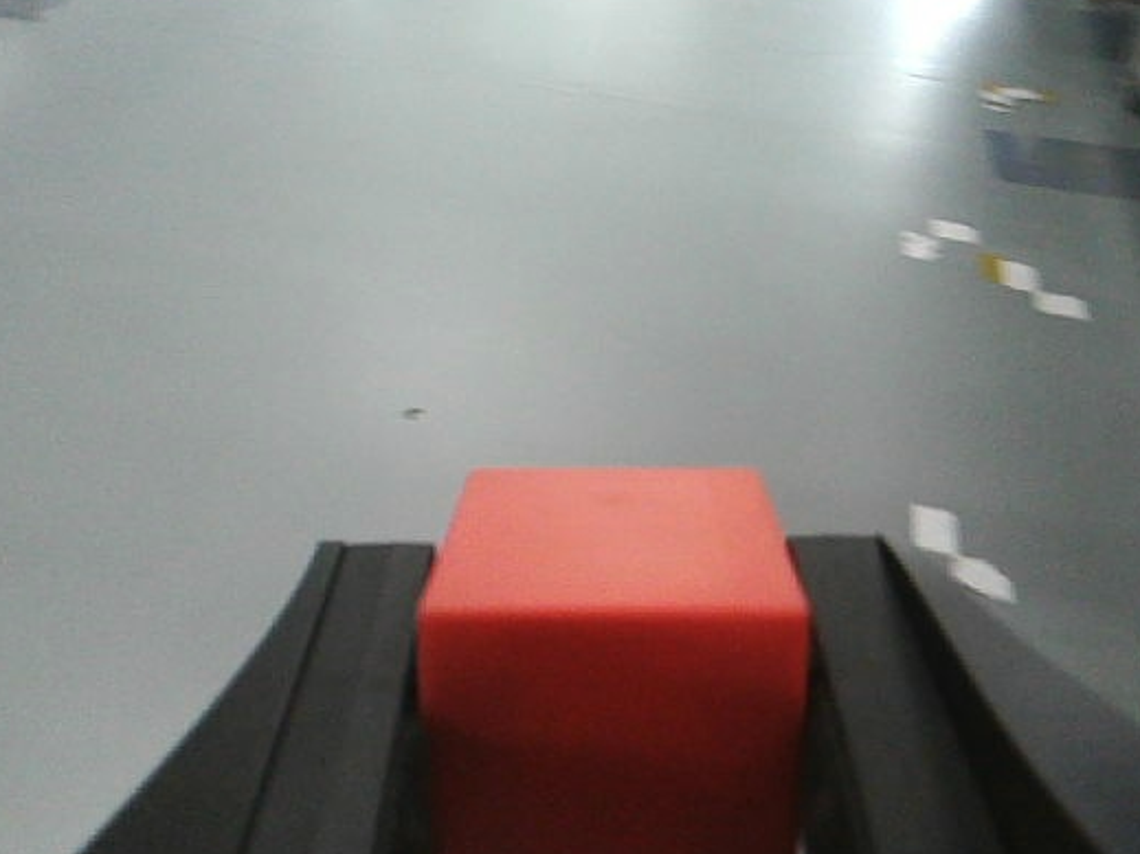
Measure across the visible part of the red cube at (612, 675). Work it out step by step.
True size ≈ 3.6 cm
Edge pixels: (420, 675), (807, 675)
Size in the image = 807 − 420 = 387 px
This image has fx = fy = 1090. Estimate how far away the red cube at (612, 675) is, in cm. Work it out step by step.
Depth = focal length × true size / size in the image = 1090 × 3.6 / 387 = 10.1 cm
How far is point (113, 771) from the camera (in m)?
1.11
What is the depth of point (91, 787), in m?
1.09
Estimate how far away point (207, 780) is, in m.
0.09
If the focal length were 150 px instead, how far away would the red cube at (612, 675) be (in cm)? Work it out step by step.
Depth = focal length × true size / size in the image = 150 × 3.6 / 387 = 1.4 cm
